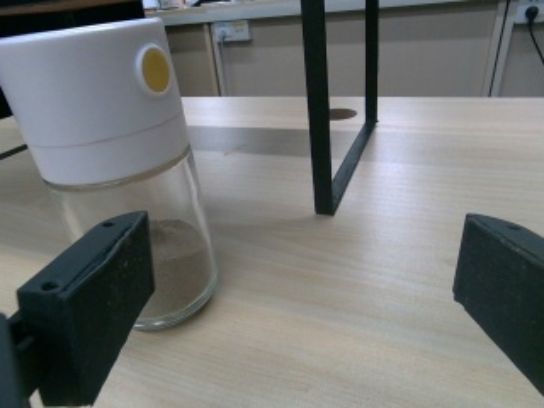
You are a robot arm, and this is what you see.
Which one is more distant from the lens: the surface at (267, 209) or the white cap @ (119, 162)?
The surface at (267, 209).
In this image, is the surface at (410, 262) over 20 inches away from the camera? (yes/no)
No.
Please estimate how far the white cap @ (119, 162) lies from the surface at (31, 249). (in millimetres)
210 millimetres.
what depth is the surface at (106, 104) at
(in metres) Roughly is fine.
0.16 metres.
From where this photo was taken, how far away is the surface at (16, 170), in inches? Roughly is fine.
19 inches.
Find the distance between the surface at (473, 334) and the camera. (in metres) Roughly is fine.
0.20 metres.
